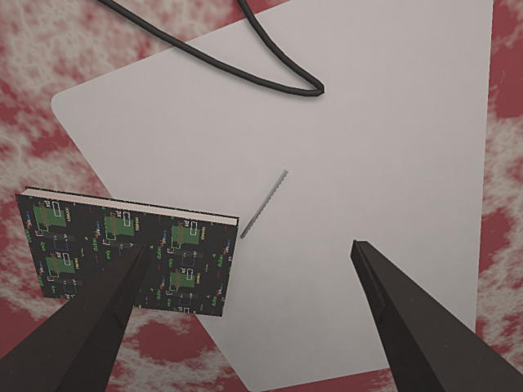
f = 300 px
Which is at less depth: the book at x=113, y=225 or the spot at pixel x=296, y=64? the spot at pixel x=296, y=64
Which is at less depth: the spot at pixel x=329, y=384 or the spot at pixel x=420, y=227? the spot at pixel x=420, y=227
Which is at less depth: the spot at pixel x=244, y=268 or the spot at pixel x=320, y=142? the spot at pixel x=320, y=142
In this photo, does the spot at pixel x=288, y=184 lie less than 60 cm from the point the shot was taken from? yes
